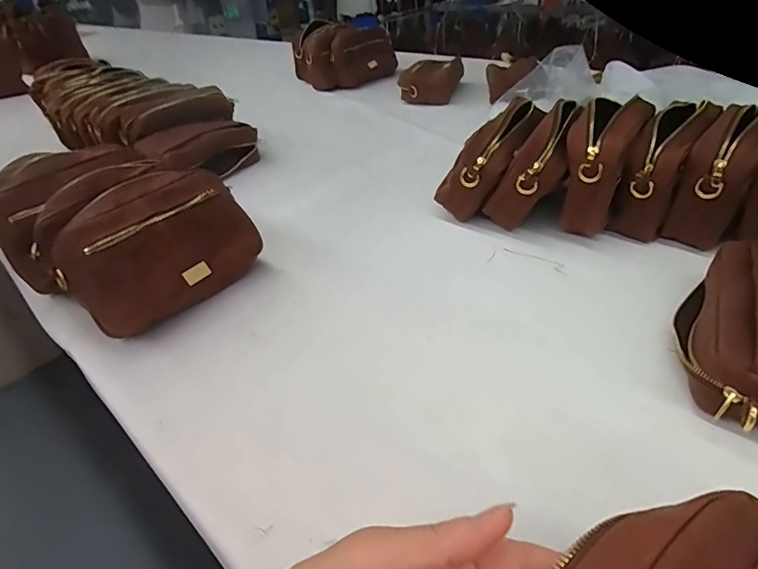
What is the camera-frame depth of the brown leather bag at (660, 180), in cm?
55.0
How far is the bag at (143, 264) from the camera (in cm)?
49.8
